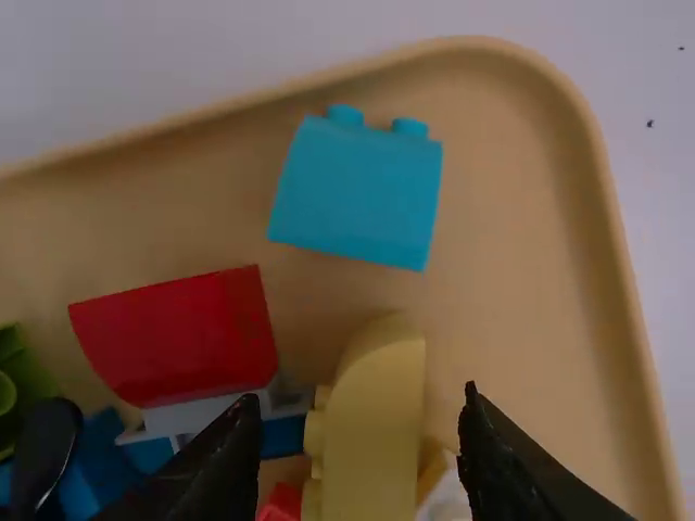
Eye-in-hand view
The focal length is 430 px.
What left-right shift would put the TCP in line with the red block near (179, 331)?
Left 3.9 cm
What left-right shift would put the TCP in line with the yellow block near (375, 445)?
Right 0.3 cm
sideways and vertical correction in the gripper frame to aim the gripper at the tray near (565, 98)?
Right 5.1 cm and up 6.4 cm
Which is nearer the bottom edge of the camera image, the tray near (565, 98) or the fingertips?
The fingertips
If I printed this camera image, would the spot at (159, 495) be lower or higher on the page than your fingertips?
Lower
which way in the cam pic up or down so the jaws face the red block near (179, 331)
Up
